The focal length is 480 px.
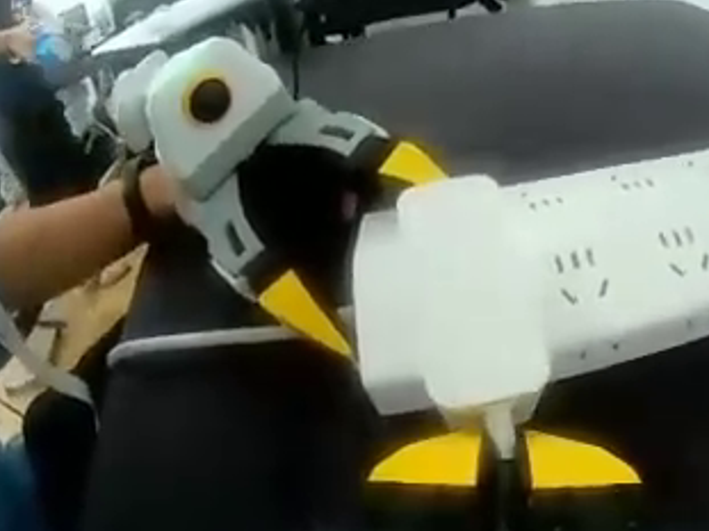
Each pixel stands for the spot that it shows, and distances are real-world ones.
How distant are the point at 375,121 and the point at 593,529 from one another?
1.197ft

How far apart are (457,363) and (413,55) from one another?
481mm

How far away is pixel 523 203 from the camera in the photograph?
0.660ft

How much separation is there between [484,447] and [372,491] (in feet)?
0.096

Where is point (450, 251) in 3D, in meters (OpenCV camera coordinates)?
(0.027, -0.004, 0.134)

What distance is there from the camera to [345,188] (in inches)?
9.48

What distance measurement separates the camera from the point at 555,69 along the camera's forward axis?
1.303ft

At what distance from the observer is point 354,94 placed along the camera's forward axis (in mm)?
455

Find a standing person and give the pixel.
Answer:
(1, 5)

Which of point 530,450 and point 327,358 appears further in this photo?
point 327,358

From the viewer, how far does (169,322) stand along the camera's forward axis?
263mm

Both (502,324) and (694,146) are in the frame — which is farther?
(694,146)

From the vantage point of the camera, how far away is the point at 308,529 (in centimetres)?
15.6

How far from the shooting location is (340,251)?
0.252 metres

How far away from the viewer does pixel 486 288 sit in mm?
122

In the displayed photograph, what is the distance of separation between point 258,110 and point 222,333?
110mm

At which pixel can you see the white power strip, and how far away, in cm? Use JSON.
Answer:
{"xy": [685, 267], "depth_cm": 15.2}

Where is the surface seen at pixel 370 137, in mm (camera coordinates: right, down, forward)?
(6, -59, 219)
